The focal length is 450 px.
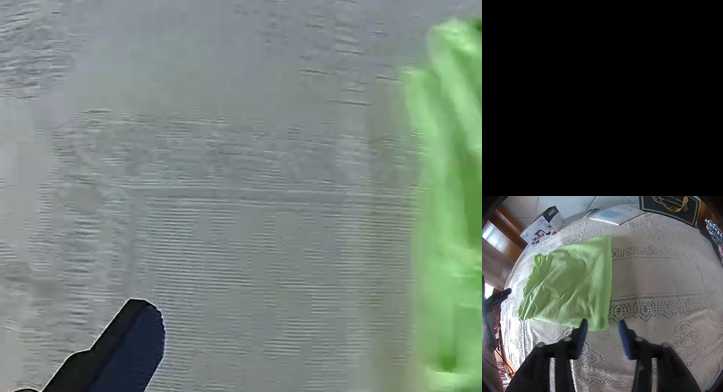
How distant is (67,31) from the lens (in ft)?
0.740

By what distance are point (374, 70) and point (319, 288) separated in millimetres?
109

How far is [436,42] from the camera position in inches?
8.38

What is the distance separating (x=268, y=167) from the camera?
19.3cm

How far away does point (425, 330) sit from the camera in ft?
0.544

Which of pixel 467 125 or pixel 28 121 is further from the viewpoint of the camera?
pixel 28 121

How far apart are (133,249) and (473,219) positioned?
14.0cm

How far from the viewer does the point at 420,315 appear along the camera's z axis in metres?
0.168

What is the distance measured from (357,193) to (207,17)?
4.73 inches

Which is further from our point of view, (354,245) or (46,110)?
(46,110)

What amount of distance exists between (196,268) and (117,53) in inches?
4.59

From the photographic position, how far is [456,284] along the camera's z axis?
0.168 metres

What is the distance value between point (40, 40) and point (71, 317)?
14.7 centimetres

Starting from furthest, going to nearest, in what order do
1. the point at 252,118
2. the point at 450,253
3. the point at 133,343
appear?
the point at 252,118 > the point at 450,253 > the point at 133,343

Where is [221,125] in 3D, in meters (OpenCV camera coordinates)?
(-0.009, -0.031, 0.202)

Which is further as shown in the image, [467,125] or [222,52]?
[222,52]

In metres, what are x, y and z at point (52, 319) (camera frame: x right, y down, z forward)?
(-0.081, 0.051, 0.174)

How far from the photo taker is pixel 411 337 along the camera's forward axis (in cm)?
16.5

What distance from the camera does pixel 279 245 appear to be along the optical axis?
0.182 metres

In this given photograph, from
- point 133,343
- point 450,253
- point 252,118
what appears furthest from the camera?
point 252,118

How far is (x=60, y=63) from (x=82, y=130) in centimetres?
4.5

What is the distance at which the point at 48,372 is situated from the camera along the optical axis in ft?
0.547

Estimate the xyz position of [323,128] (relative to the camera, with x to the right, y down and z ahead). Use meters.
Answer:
(0.037, -0.030, 0.199)
